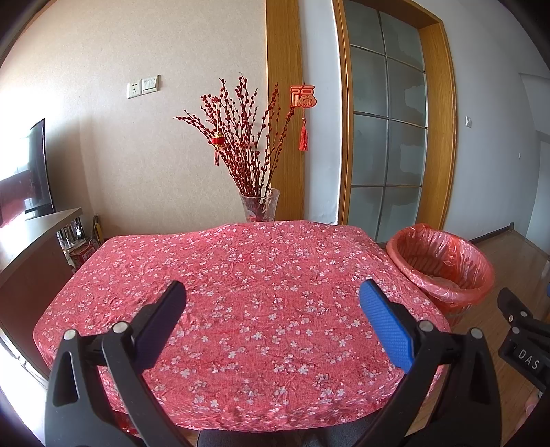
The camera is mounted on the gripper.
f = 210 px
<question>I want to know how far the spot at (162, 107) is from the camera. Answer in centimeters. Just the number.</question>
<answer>76.4</answer>
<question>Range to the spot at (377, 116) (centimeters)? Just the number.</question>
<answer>121.2</answer>
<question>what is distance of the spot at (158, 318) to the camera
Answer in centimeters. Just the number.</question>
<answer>7.4</answer>
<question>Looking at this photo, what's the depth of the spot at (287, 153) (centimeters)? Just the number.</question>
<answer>92.8</answer>
